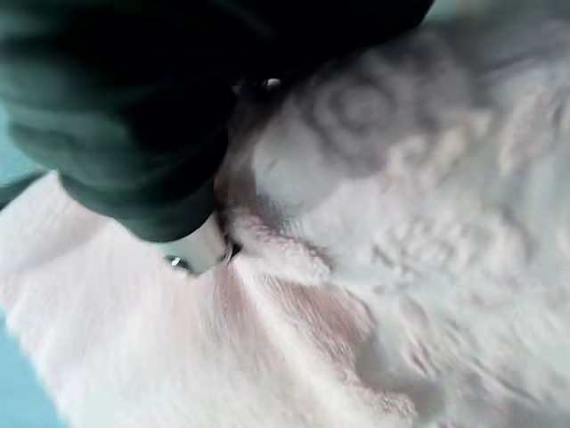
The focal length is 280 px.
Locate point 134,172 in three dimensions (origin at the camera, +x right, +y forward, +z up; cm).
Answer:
(-3.3, 6.9, 1.3)

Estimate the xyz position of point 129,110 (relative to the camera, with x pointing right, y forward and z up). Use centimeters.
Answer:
(-2.8, 5.7, 2.4)

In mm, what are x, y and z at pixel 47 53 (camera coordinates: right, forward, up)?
(-34, 42, 26)

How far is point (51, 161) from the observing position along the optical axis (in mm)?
95

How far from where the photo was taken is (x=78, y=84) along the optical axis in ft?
0.157

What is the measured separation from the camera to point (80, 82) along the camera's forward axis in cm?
4.8

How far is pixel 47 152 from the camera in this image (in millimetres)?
90

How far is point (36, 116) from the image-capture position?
0.077 meters

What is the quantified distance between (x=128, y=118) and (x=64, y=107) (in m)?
0.011

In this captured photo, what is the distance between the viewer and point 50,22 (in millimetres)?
42

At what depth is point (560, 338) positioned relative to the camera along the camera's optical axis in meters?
0.127

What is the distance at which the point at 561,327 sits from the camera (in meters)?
0.128

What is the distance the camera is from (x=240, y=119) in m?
0.120
